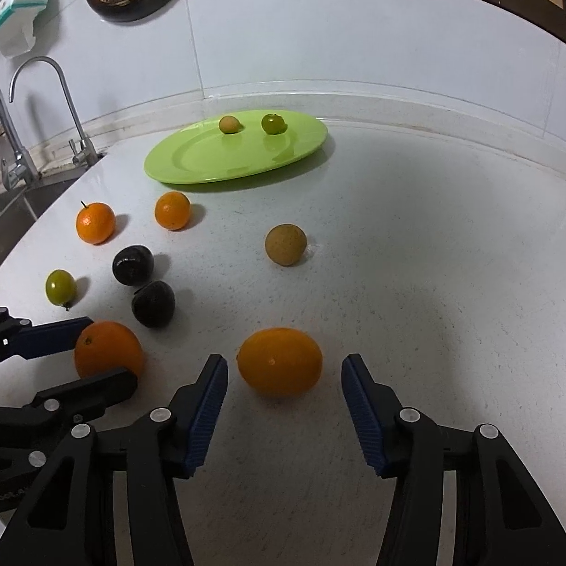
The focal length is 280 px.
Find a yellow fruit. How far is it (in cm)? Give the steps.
Position in the image: (279, 361)
Edges: (237, 362), (322, 362)
Apparent size = 322 - 237 = 85 px
Actual size ~ 3.7 cm
Depth = focal length * actual size / apparent size = 280 * 3.7 / 85 = 12.2 cm
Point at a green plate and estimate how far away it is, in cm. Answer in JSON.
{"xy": [194, 155], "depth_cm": 30.8}
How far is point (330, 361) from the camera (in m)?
0.14
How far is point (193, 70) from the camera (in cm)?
34.5
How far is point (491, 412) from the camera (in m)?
0.11
